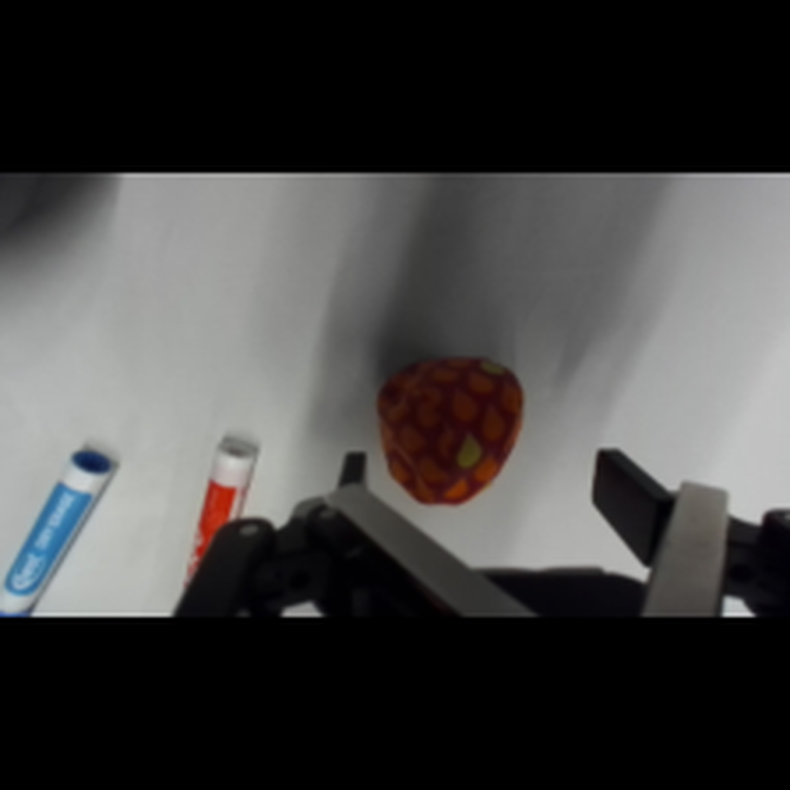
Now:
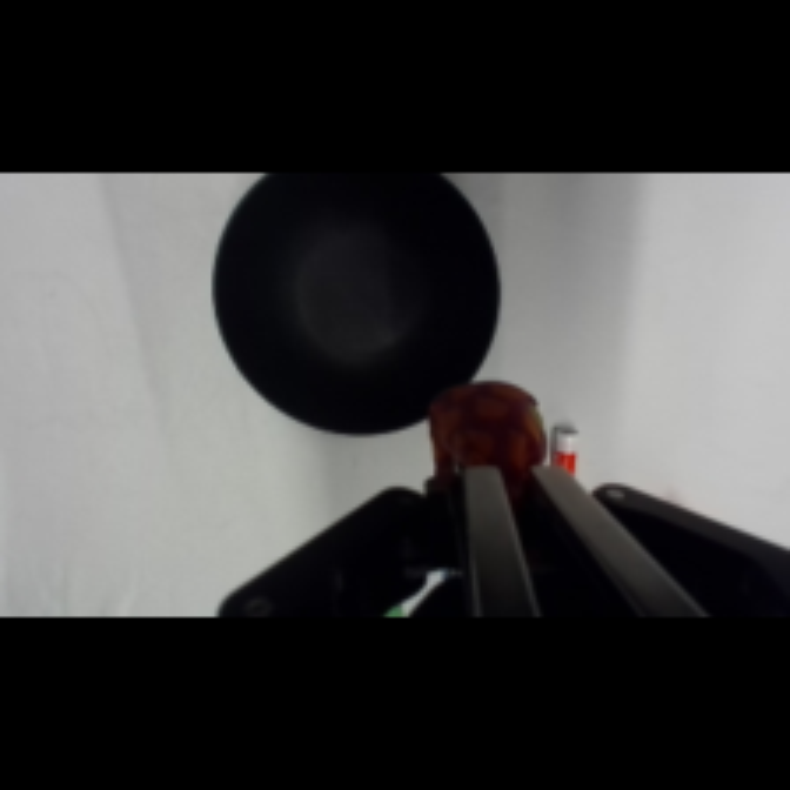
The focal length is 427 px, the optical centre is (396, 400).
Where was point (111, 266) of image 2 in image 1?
out of view
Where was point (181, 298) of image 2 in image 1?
out of view
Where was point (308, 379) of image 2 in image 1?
out of view
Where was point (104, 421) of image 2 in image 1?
out of view
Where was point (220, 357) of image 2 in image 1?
out of view
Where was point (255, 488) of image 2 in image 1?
out of view
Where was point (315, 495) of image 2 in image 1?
out of view
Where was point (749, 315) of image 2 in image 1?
[575, 369]
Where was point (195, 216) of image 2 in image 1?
out of view
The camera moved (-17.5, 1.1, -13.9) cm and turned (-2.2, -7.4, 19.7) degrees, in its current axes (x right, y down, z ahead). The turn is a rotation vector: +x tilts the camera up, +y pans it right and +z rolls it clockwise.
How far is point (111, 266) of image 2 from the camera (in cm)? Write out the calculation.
Match in image 1: out of view, so can't triangulate
Depth: about 30.6 cm
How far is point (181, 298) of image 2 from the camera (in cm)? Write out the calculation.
Match in image 1: out of view, so can't triangulate
Depth: about 31.5 cm
